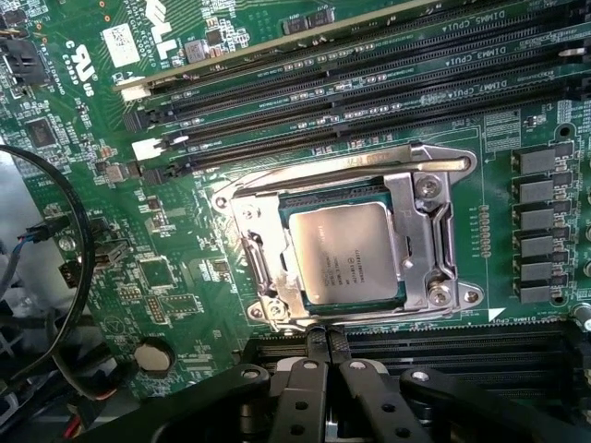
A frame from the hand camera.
* **the cpu measured width (cm):** 3.9
